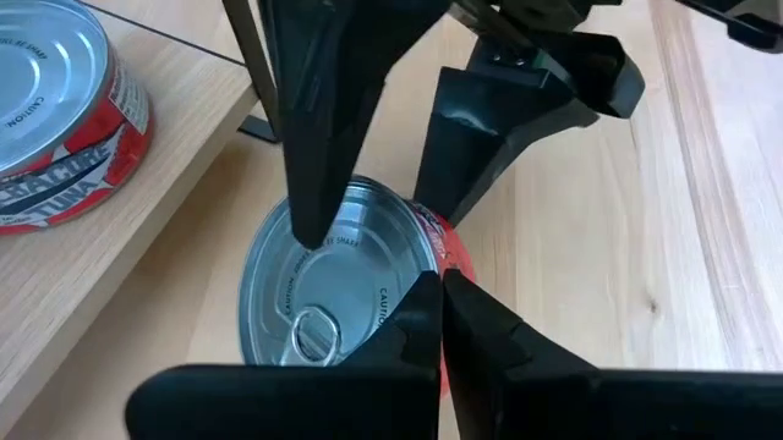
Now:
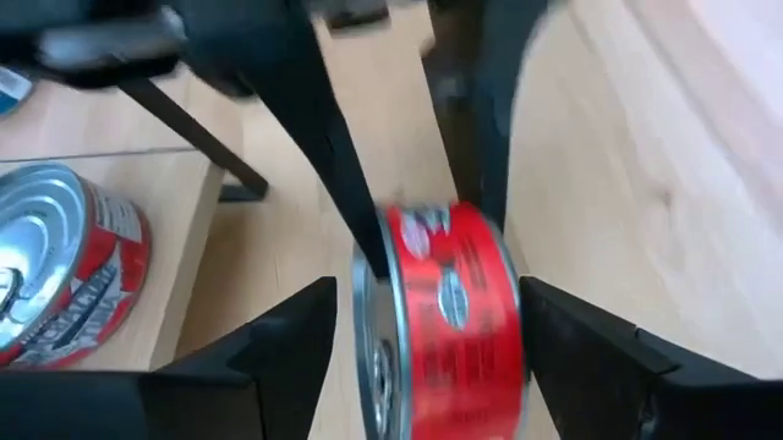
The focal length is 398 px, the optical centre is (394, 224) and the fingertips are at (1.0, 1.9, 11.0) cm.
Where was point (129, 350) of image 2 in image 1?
[83, 244]
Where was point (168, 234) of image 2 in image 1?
[174, 138]
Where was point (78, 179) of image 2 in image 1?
[106, 38]
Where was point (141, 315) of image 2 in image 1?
[113, 213]
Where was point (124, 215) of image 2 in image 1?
[137, 98]
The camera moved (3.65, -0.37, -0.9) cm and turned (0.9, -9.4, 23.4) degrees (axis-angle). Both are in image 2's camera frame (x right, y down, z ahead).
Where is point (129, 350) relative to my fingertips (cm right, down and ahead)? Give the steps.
In image 1: (83, 244)
Lens distortion: small
Without the rotation = (83, 244) rotated by (-0.9, 9.4, -23.4) degrees = (205, 346)
Shift in x = 205 - 129 = 76 px
Pixels from centre = 205 - 394 = -189 px
Depth = (focal length * move right - pixels from centre * move ahead) / shift = (398 * 3.65 - (-189) * (-0.9)) / 76 = (1452.7 - 170.1) / 76 = 1282.6 / 76 = 16.9 cm
Right of the camera ≈ -11.5 cm
Down from the camera ≈ 5.4 cm
Offset = (right, down, depth) - fingertips = (-11.5, 5.4, 16.9) - (1.0, 1.9, 11.0) = (-12.5, 3.5, 5.9) cm
Is that point where the fingertips would close? no
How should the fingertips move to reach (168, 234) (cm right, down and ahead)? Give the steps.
In image 1: (174, 138)
Lens distortion: small
Without the rotation = (174, 138) rotated by (-0.9, 9.4, -23.4) degrees = (238, 225)
Shift in x = 238 - 168 = 70 px
Pixels from centre = 238 - 394 = -156 px
Depth = (focal length * move right - pixels from centre * move ahead) / shift = (398 * 3.65 - (-156) * (-0.9)) / 70 = (1452.7 - 140.4) / 70 = 1312.3 / 70 = 18.7 cm
Right of the camera ≈ -10.8 cm
Down from the camera ≈ 0.4 cm
Offset = (right, down, depth) - fingertips = (-10.8, 0.4, 18.7) - (1.0, 1.9, 11.0) = (-11.8, -1.5, 7.7) cm
Is that point where the fingertips would close? no
